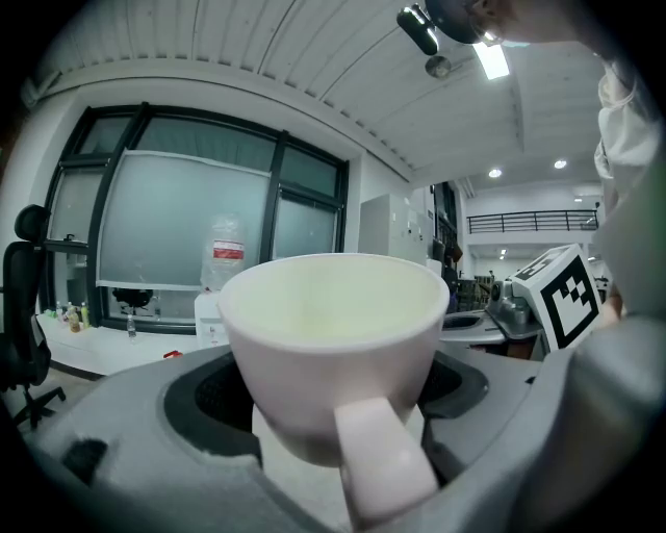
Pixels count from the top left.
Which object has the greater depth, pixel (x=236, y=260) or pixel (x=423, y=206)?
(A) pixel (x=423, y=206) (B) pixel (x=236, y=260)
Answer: A
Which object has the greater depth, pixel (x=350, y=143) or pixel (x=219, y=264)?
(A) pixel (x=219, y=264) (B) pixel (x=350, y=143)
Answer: B
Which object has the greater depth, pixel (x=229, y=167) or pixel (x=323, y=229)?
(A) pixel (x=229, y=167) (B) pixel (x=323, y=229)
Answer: B
